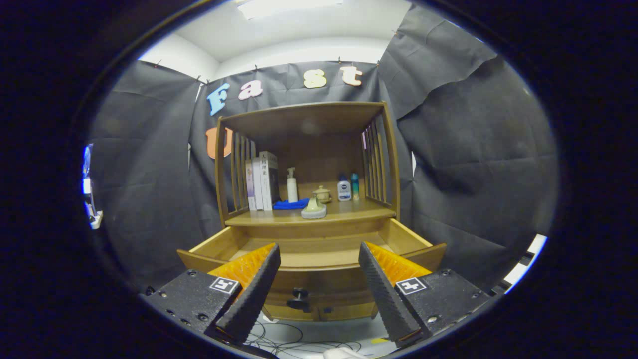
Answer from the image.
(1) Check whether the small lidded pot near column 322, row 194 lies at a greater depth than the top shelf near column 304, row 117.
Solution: Yes
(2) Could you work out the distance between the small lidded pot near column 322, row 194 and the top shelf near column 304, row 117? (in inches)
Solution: About 15.0in
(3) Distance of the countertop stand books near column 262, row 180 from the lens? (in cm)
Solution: About 62.7cm
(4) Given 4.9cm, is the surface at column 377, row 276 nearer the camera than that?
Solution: No
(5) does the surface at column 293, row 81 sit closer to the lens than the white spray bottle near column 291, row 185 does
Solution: No
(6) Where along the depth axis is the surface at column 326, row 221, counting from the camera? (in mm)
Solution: About 449mm
